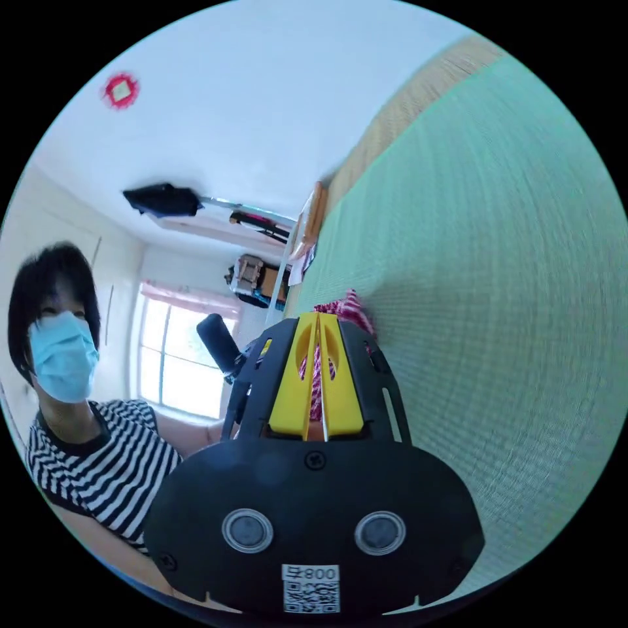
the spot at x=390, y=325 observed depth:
0.3 meters
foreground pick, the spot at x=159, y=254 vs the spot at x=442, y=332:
the spot at x=442, y=332
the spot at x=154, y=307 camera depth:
3.3 meters
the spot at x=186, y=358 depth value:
3.6 meters
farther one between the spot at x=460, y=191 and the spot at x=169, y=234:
the spot at x=169, y=234
